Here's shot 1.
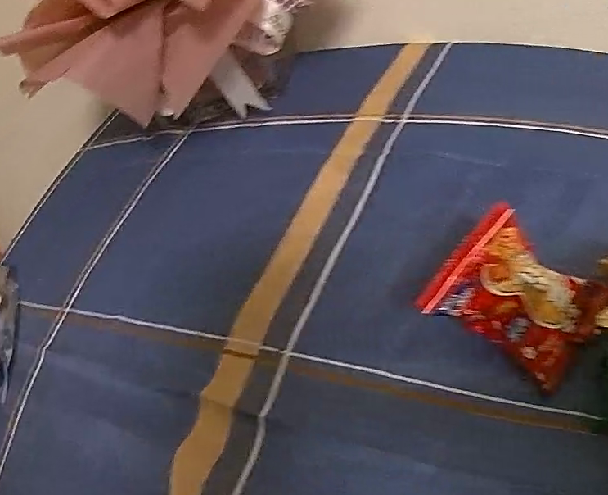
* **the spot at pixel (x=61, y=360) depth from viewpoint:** 14 in
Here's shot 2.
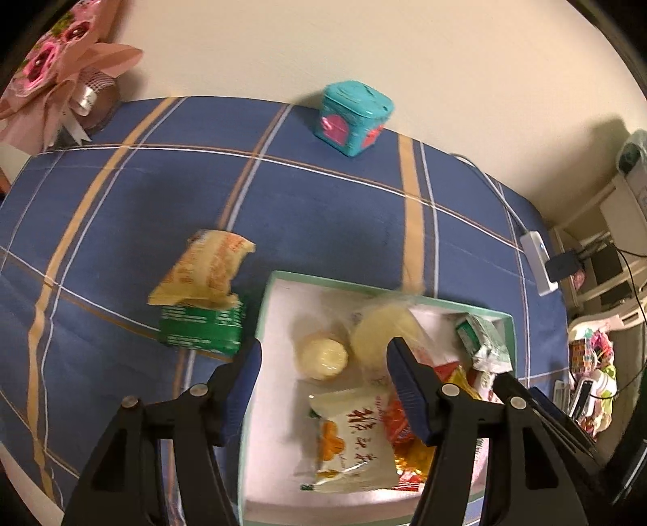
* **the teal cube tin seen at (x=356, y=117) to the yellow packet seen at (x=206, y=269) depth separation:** 4 in
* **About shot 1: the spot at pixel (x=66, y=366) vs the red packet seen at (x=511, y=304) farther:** The spot at pixel (x=66, y=366)
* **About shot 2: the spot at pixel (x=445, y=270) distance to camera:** 11 in
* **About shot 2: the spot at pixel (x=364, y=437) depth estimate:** 6 in
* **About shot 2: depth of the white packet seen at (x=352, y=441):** 6 in
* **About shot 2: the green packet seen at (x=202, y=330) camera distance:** 7 in
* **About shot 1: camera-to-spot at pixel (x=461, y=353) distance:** 10 in
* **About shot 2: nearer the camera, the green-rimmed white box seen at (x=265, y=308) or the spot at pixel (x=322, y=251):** The green-rimmed white box seen at (x=265, y=308)
